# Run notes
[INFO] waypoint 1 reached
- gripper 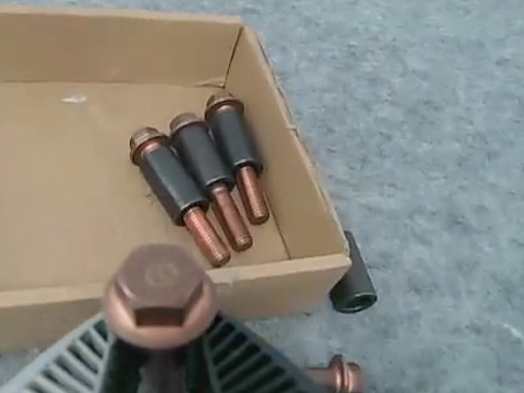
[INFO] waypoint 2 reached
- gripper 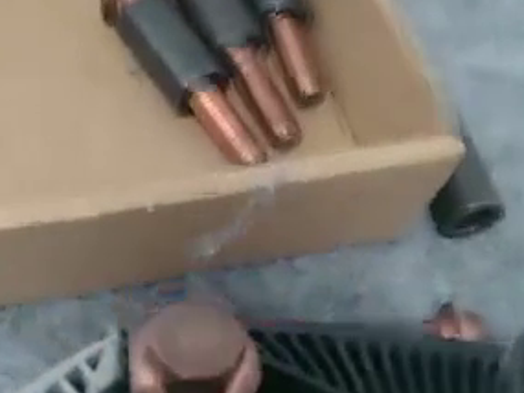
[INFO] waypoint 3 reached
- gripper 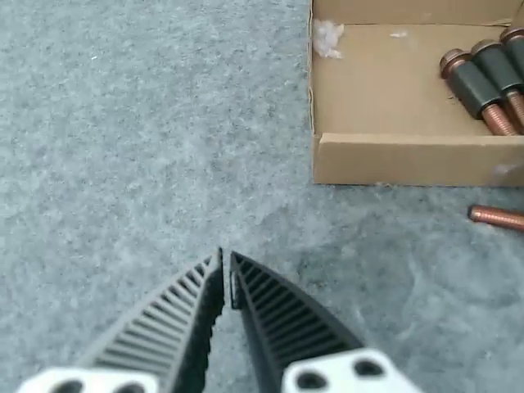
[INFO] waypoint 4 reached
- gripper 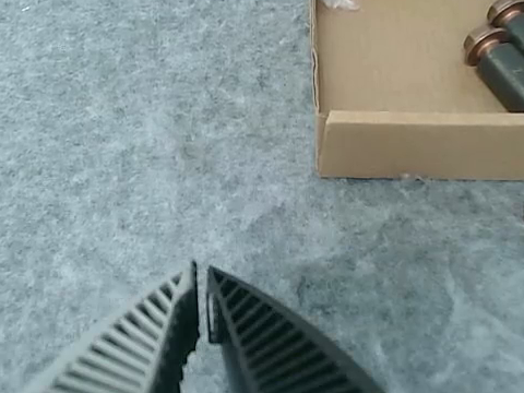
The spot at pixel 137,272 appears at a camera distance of 0.196 metres.
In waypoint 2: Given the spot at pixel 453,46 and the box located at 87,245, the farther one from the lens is the spot at pixel 453,46.
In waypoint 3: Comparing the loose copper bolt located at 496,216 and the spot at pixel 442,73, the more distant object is the spot at pixel 442,73.
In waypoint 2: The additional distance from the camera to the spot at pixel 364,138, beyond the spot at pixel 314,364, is 0.091 metres.
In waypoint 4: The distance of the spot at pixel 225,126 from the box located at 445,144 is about 0.095 metres.
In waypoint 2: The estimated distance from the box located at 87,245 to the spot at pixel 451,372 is 0.081 metres.
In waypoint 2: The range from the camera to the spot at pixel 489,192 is 0.215 metres.
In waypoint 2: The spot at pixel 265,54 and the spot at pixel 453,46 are 0.060 metres apart.
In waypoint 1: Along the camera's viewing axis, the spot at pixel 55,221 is 0.263 metres out.
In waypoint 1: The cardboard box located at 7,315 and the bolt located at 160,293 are 0.114 metres apart.
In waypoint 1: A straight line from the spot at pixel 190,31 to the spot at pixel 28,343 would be 0.179 metres long.
